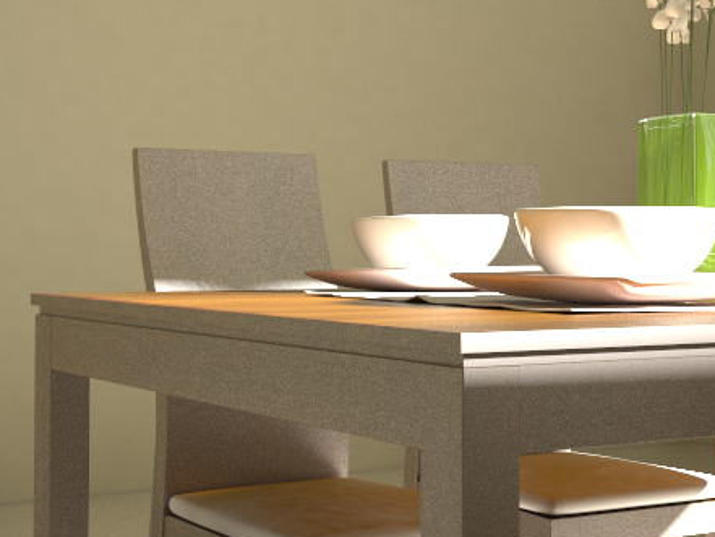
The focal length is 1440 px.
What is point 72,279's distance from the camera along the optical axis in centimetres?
481

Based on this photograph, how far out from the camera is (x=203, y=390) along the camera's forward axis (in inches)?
62.2

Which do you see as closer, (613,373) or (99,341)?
(613,373)

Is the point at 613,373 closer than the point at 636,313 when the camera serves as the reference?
Yes

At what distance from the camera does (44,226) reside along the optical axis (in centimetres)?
475

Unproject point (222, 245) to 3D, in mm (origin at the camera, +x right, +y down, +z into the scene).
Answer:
(-223, -38, 2368)

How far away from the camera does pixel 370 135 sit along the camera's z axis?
5464 mm

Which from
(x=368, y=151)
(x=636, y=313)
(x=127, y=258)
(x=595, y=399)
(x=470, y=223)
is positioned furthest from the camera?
(x=368, y=151)

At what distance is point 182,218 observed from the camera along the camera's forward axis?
2336mm

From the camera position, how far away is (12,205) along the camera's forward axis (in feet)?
15.4

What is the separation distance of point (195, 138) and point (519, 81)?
1.49m

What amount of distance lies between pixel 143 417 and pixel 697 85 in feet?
9.57

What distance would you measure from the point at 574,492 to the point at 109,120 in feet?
9.72

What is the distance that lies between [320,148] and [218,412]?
3129 millimetres

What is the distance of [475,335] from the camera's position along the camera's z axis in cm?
119

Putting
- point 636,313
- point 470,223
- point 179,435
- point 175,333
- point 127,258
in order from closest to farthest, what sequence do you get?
point 636,313 < point 175,333 < point 470,223 < point 179,435 < point 127,258

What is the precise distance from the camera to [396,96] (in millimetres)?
5529

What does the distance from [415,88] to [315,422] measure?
4286 mm

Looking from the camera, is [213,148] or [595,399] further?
[213,148]

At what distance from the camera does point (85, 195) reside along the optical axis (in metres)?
4.84

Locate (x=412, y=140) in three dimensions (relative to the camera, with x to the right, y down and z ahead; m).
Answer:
(0.21, -0.50, 5.57)

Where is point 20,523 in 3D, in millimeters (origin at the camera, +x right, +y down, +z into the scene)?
(-1036, 782, 4398)

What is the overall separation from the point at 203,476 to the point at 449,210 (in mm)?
750
